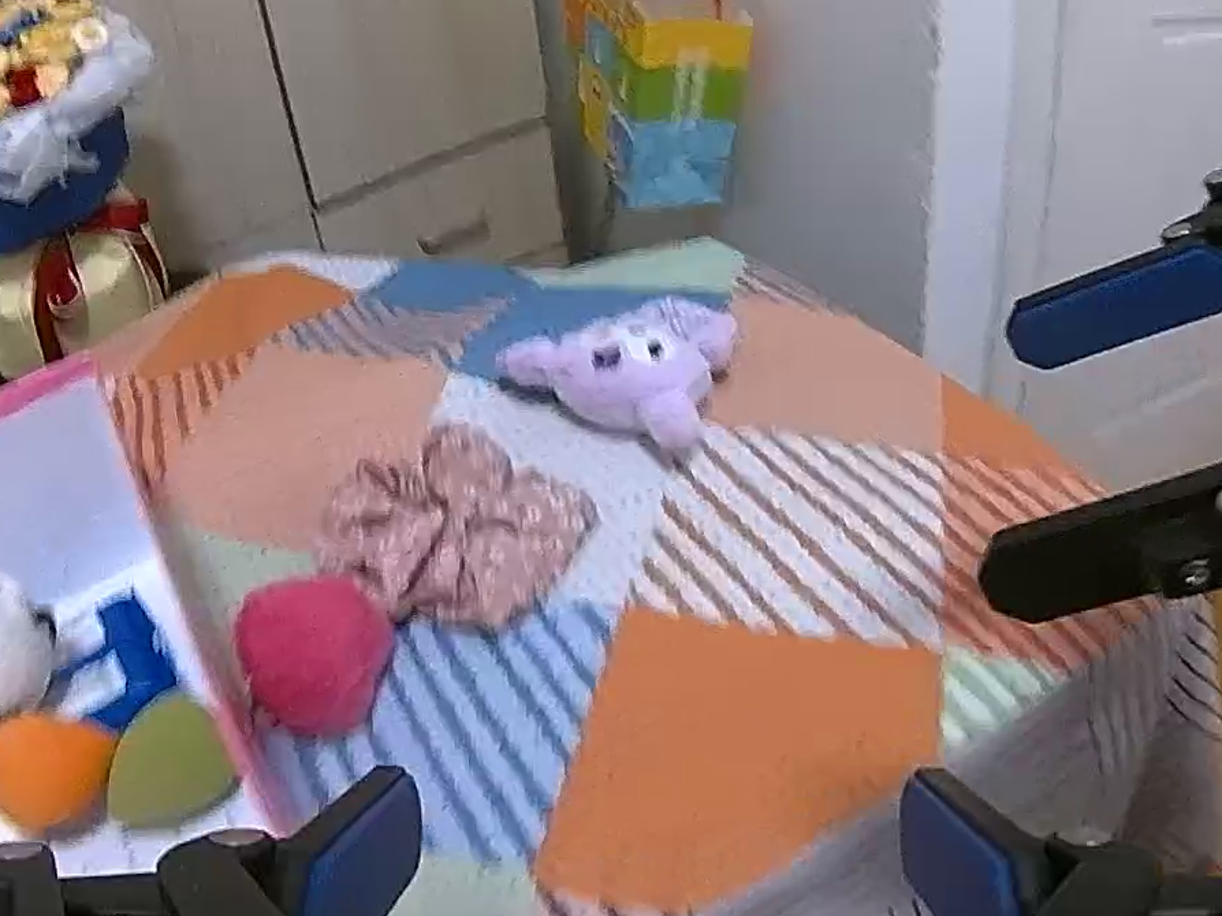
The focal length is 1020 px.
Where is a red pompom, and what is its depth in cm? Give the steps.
Position in the image: (312, 655)
Opposite edges: (299, 578), (339, 735)
Apparent size = √((339 − 299)² + (735 − 578)²) = 162 px
Real size ≈ 5.8 cm
Depth = focal length × real size / apparent size = 1020 × 5.8 / 162 = 36.5 cm
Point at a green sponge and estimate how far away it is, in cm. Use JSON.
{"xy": [168, 778], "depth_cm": 31.0}
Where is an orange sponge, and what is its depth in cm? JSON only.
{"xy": [45, 771], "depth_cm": 29.3}
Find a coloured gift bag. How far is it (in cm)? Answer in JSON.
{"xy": [660, 88], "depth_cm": 85.2}
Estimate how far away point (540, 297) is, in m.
0.560
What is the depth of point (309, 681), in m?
0.335
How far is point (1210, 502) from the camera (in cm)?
13.9
